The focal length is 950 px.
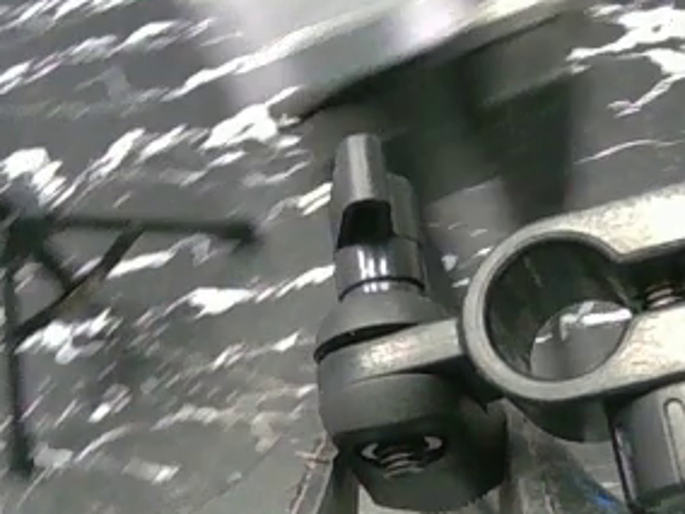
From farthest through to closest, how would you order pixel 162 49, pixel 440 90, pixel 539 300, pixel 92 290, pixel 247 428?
pixel 162 49 → pixel 92 290 → pixel 247 428 → pixel 440 90 → pixel 539 300

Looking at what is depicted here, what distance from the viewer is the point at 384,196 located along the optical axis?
0.404 feet

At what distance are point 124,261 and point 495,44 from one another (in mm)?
402

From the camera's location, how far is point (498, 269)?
100mm

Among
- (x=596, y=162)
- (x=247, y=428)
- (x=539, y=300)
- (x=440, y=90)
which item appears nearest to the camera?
(x=539, y=300)

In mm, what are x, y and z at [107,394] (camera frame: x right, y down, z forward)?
(-123, 73, 513)

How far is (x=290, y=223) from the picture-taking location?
0.544m

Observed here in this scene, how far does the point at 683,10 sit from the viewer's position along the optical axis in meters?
0.551

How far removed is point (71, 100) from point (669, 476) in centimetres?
62.1

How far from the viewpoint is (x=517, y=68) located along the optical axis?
19.8cm

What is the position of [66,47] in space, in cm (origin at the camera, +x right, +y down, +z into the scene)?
(-19.2, -14.7, 69.4)

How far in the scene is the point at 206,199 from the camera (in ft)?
1.882

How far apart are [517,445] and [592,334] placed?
341 millimetres

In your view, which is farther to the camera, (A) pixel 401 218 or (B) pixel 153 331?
(B) pixel 153 331

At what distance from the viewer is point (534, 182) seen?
0.728ft

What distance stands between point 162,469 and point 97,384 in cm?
6.9

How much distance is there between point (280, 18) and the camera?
14.9 centimetres

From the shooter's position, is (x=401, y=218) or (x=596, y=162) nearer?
(x=401, y=218)

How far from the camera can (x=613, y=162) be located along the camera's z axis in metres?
0.504

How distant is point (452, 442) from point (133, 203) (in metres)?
0.498

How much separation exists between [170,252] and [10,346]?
0.107m

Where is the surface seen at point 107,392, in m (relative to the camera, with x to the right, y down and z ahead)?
(-0.124, 0.072, 0.514)
